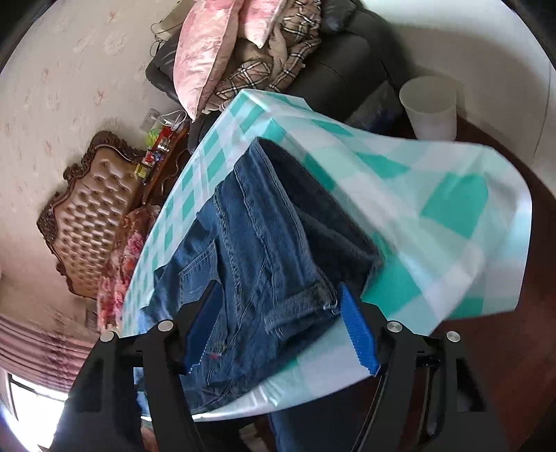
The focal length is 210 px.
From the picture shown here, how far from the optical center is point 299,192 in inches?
7.44

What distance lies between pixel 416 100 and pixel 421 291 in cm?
83.5

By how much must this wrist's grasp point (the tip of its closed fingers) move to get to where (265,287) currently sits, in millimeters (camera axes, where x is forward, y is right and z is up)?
(42, -13, -12)

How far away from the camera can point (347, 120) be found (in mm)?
663

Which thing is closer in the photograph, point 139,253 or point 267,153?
point 267,153

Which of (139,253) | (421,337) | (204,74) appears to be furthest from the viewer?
(139,253)

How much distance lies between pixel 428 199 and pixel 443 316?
103mm

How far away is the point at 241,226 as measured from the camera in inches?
8.21

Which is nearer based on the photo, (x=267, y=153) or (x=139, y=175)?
(x=267, y=153)

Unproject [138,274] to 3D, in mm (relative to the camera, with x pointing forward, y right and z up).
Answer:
(657, -530, -169)

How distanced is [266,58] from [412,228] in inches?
28.01

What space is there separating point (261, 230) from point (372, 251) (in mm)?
93

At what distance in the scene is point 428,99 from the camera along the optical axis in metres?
0.56

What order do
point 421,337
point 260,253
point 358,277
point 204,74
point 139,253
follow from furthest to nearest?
point 139,253, point 204,74, point 260,253, point 358,277, point 421,337

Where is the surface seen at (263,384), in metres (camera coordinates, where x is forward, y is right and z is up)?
(0.170, -0.016, -0.155)

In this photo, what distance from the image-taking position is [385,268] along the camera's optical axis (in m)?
0.14

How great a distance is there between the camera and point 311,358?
0.15m

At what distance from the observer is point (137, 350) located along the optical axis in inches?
2.32

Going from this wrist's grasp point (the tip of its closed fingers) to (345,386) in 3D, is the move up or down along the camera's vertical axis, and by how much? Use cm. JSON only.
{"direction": "down", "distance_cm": 8.6}

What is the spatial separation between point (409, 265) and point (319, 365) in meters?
0.10

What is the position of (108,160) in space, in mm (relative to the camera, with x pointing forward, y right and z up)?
(1098, -1226, 495)

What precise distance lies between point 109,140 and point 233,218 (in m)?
1.51

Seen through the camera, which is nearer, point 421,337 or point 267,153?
point 421,337

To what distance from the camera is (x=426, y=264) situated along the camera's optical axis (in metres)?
0.12

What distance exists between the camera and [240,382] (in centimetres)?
17.4

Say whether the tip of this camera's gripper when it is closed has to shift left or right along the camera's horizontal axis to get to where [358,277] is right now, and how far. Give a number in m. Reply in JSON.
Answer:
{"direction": "right", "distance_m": 0.053}

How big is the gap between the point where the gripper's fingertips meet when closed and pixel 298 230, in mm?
44
